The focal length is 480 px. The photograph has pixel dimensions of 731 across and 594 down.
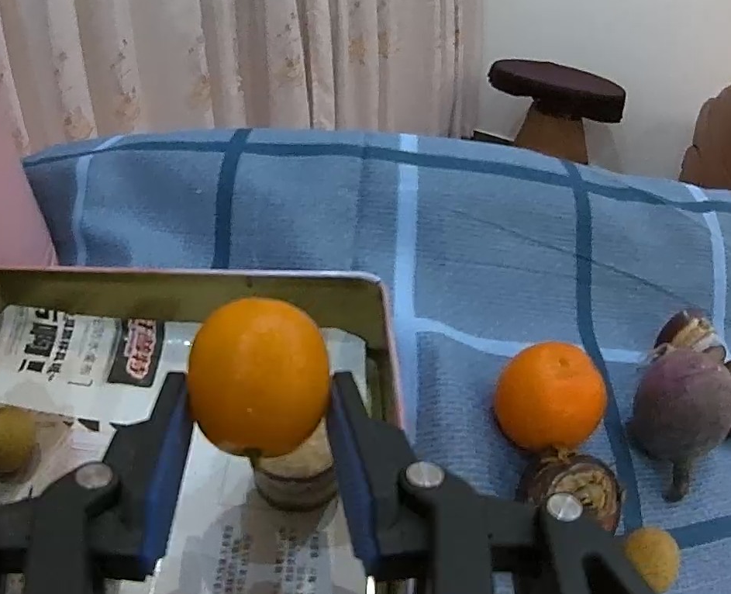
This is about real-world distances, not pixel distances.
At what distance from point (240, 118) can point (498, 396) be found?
1.220 metres

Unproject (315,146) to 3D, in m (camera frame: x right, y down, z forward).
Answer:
(-0.027, -0.088, 0.271)

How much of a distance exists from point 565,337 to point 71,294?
251 millimetres

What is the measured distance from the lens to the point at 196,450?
172 millimetres

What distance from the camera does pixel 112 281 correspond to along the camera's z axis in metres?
0.192

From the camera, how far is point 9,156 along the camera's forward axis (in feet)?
0.653

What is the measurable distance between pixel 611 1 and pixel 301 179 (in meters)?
2.382

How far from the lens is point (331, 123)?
1.463 metres

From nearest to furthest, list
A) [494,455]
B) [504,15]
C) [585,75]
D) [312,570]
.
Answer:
[312,570], [494,455], [585,75], [504,15]

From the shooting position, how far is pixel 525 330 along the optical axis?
239 mm

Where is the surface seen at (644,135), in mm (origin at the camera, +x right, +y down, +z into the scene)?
(1483, -766, 2036)

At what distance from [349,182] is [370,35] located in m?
1.486

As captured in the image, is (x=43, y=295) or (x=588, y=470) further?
(x=43, y=295)

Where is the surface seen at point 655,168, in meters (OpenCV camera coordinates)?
(1.556, -0.610, 2.083)

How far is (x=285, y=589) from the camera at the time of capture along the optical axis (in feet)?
0.436

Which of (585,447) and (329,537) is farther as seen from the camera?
(585,447)

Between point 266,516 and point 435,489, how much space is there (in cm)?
9.8

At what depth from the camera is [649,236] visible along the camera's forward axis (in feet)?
0.823

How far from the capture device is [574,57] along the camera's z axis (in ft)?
6.663

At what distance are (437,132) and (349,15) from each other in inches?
34.97

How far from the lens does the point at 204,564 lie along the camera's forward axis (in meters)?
0.136

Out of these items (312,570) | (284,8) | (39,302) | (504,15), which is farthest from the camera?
(504,15)

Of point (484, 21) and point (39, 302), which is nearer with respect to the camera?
point (39, 302)
